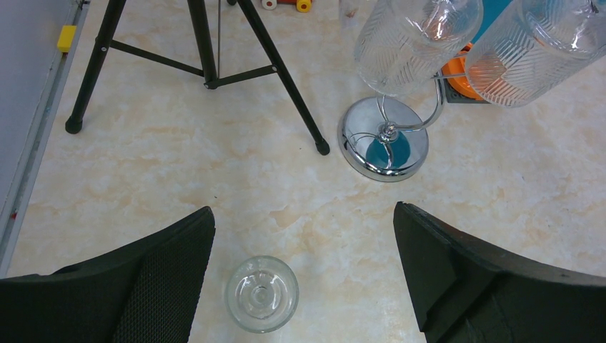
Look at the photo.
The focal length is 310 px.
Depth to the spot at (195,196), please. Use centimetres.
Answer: ~42.1 cm
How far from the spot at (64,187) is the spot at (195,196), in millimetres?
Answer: ~167 mm
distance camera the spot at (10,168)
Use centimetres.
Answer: ~43.3 cm
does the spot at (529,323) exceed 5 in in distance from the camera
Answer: No
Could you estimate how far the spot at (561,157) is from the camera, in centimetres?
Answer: ~54.0 cm
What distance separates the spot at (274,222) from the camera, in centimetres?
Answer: ~42.3 cm
